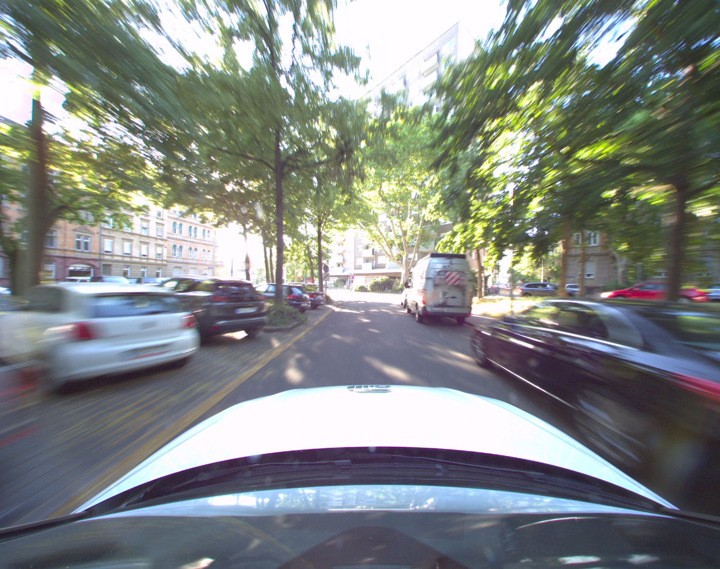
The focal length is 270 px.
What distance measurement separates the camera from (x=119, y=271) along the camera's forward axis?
39720mm

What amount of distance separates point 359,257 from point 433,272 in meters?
48.9

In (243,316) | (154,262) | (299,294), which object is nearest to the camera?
(243,316)

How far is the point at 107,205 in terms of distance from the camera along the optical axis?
16.0 feet

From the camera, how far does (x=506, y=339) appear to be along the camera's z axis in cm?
409

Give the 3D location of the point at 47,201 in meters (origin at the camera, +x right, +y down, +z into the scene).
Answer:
(-7.64, -1.94, 6.48)

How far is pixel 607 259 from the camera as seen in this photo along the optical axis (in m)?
29.1

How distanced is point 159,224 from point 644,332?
2330 inches

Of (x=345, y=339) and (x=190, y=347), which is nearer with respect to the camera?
(x=190, y=347)

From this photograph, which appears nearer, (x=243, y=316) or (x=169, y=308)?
(x=169, y=308)

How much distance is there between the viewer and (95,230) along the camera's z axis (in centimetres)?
3640

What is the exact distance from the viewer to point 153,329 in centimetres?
404

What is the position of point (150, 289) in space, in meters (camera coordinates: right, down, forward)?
(-3.50, 0.10, 4.41)

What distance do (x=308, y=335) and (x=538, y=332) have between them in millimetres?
6137

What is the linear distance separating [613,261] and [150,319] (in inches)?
1511

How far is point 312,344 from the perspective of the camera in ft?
22.5

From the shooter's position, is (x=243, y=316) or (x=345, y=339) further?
(x=345, y=339)

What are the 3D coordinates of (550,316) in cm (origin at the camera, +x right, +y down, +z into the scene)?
(241, 43, 349)

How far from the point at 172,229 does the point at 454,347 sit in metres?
58.2

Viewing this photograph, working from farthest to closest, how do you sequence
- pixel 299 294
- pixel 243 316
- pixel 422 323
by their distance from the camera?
pixel 299 294
pixel 422 323
pixel 243 316

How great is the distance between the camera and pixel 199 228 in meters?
55.3

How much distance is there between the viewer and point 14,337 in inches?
56.5

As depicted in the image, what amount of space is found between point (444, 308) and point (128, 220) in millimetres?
26427
